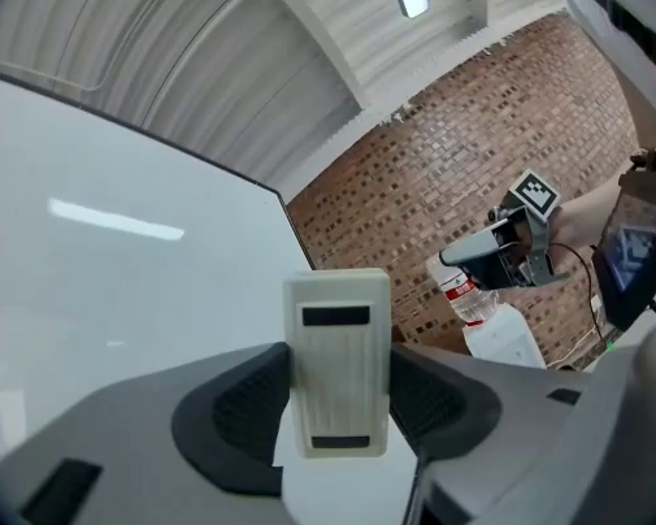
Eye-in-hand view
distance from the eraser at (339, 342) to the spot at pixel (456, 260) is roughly 0.21 m
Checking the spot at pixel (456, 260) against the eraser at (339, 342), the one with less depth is the eraser at (339, 342).
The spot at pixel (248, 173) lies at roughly 1.98 m from the camera.
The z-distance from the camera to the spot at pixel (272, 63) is 1.03 m.
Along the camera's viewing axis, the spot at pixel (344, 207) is 1.64 m out.
